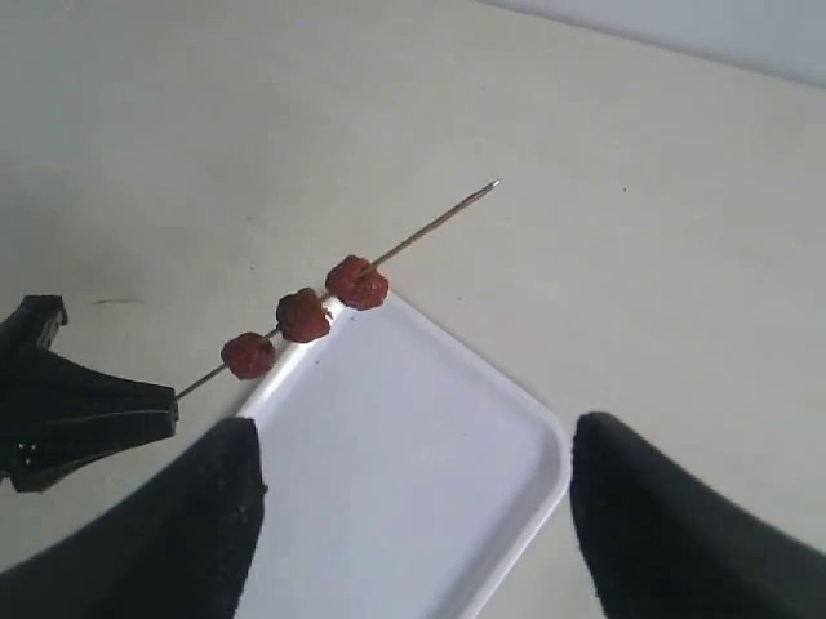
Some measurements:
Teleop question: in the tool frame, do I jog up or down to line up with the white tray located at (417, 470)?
down
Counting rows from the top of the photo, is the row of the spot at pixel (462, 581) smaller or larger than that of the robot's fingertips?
larger
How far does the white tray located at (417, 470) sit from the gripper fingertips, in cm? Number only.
26.5
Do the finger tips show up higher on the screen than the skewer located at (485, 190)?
no
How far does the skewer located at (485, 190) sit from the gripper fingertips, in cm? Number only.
32.3
